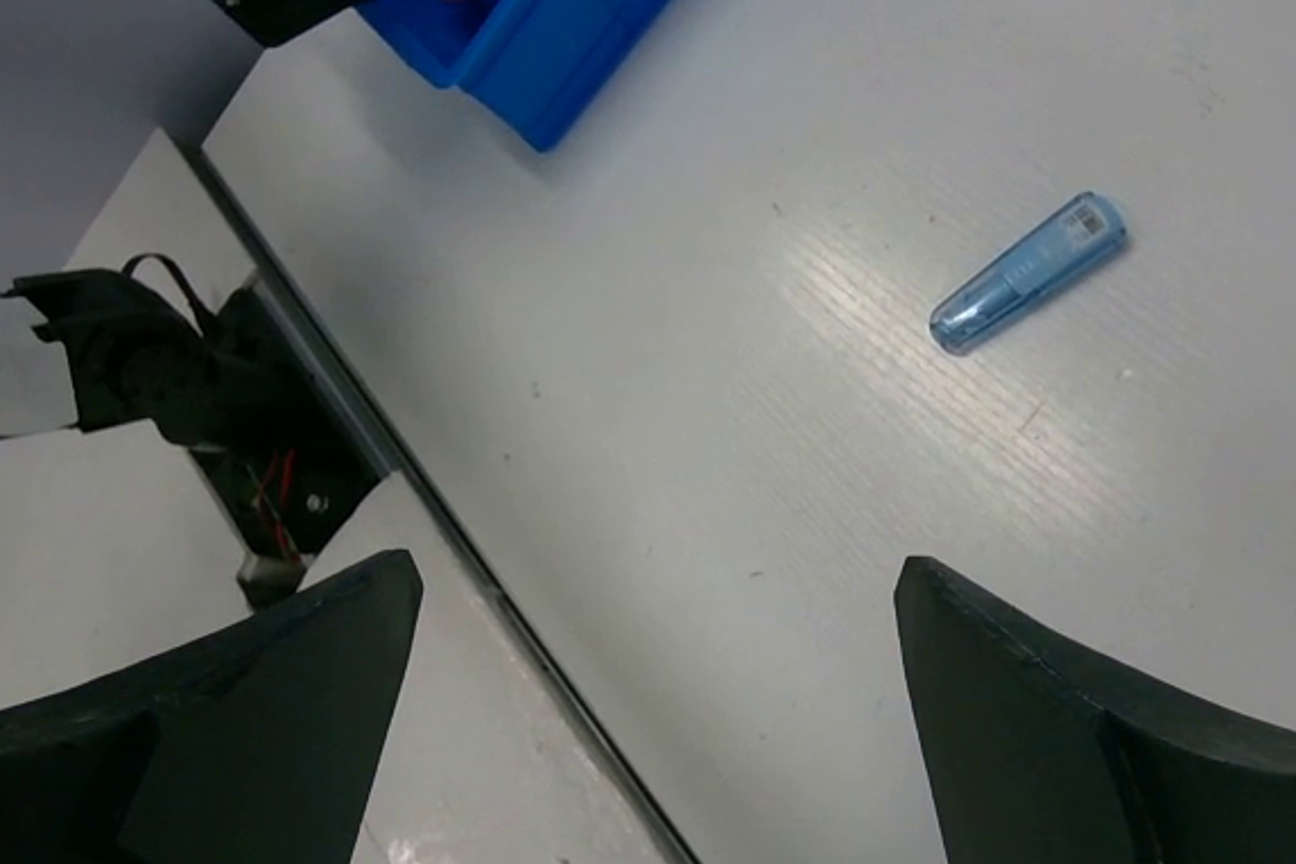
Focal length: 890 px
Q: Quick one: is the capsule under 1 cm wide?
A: no
